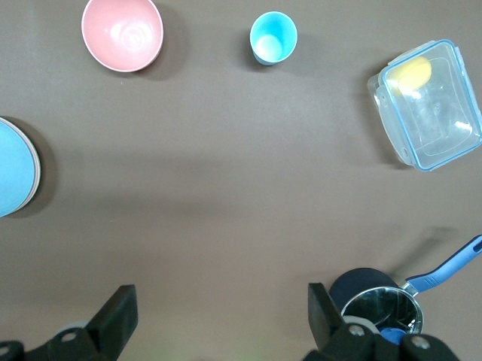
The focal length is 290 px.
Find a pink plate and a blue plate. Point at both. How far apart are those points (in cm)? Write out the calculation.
Pink plate: pixel (123, 30), depth: about 53.3 cm
Blue plate: pixel (19, 157), depth: about 55.6 cm
Difference in the image plane: about 31.4 cm
Depth difference = 55.6 - 53.3 = 2.3 cm
Straight-line distance = sqrt(difference in the image plane^2 + depth difference^2) = sqrt(31.4^2 + 2.3^2) = 31.5 cm
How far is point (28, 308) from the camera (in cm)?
64.0
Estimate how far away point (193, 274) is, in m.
0.636
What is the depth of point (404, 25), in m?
0.548
